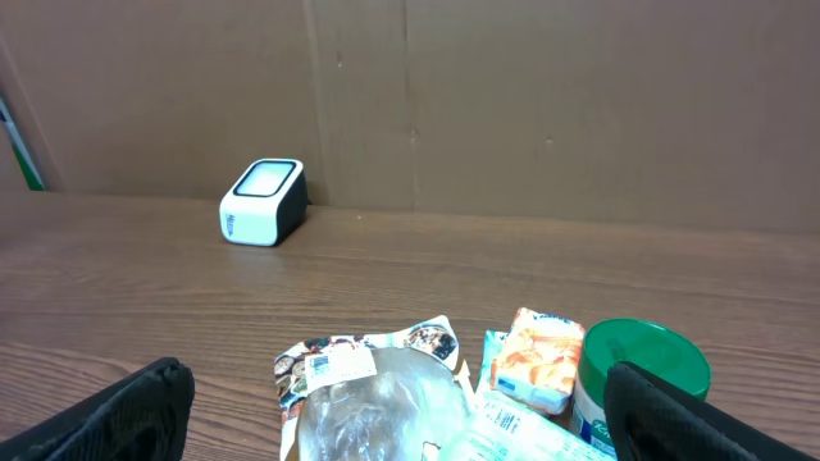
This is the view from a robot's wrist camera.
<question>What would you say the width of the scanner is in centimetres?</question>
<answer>About 12.5 cm</answer>
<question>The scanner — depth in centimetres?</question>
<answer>About 55.9 cm</answer>
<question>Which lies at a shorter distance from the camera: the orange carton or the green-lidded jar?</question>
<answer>The green-lidded jar</answer>
